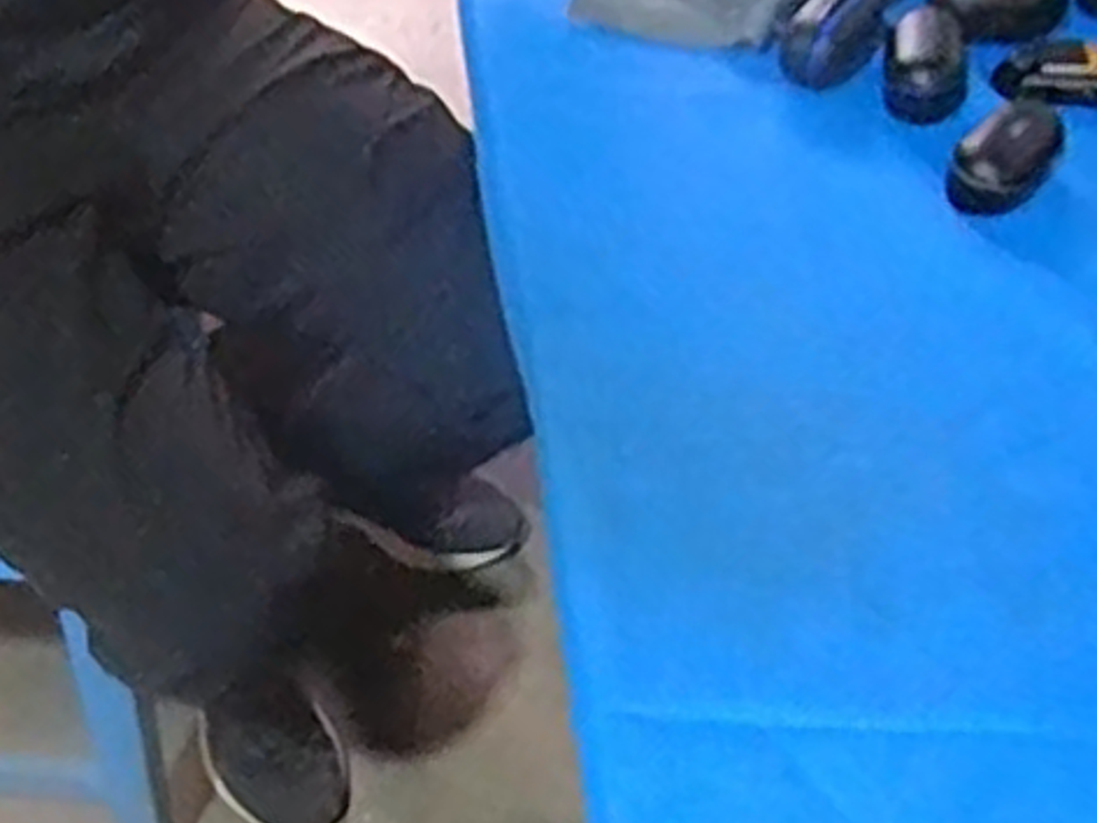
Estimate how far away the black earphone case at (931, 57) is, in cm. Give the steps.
Edges: (927, 3), (927, 127)
True span ≈ 6.3 cm
Apparent span = 127 - 3 = 124 px
Focal length ≈ 1380 px
Depth = focal length · true span / apparent span = 1380 · 6.3 / 124 = 70.1 cm
